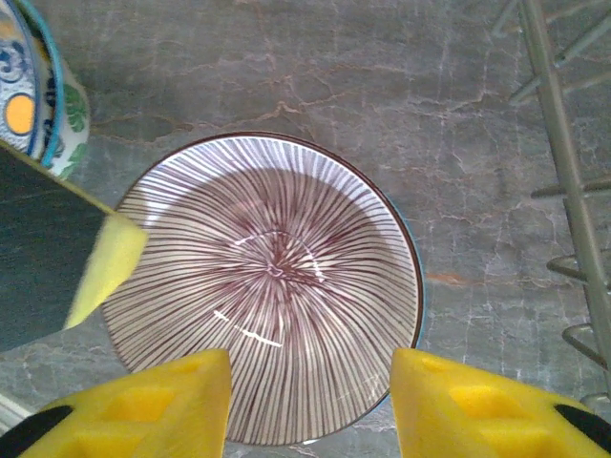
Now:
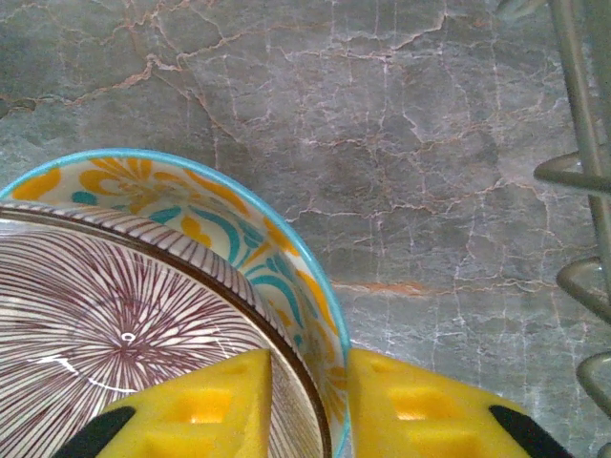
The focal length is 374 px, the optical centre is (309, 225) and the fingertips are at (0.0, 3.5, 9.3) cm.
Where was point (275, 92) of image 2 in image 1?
[365, 132]
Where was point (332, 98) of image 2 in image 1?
[404, 139]
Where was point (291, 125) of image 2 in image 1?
[374, 155]
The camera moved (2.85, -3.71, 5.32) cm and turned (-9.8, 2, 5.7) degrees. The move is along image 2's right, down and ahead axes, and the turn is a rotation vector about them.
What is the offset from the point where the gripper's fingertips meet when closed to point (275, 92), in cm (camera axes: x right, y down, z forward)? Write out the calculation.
Match in image 1: (365, 132)
Lens distortion: small
Without the rotation = (365, 132) rotated by (9.8, -2, -5.7) degrees = (341, 56)
Shift in x = 341 − 275 = 66 px
Pixels from centre = 341 − 309 = 32 px
Depth = (focal length × move right − pixels from centre × move ahead) ÷ shift = (374 × 2.85 − 32 × 5.32) ÷ 66 = (1065.9 − 170.24) ÷ 66 = 895.66 ÷ 66 = 13.6 cm
Right of the camera = (x − centre x) × depth ÷ focal length = (275 − 309) × 13.6 ÷ 374 = -1.2 cm
Down from the camera = (y − centre y) × depth ÷ focal length = (92 − 225) × 13.6 ÷ 374 = -4.8 cm
From the fingertips = (right, down, depth) − fingertips = (-1.2, -4.8, 13.6) − (0.0, 3.5, 9.3) = (-1.2, -8.3, 4.3) cm
Would closing now pinch that exact spot? no
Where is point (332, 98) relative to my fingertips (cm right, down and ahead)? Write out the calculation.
Match in image 1: (404, 139)
Lens distortion: small
Without the rotation = (404, 139) rotated by (9.8, -2, -5.7) degrees = (383, 60)
Shift in x = 383 − 332 = 51 px
Pixels from centre = 383 − 309 = 74 px
Depth = (focal length × move right − pixels from centre × move ahead) ÷ shift = (374 × 2.85 − 74 × 5.32) ÷ 51 = (1065.9 − 393.68) ÷ 51 = 672.22 ÷ 51 = 13.2 cm
Right of the camera = (x − centre x) × depth ÷ focal length = (332 − 309) × 13.2 ÷ 374 = 0.8 cm
Down from the camera = (y − centre y) × depth ÷ focal length = (98 − 225) × 13.2 ÷ 374 = -4.5 cm
From the fingertips = (right, down, depth) − fingertips = (0.8, -4.5, 13.2) − (0.0, 3.5, 9.3) = (0.8, -8.0, 3.9) cm
Would closing now pinch that exact spot? no
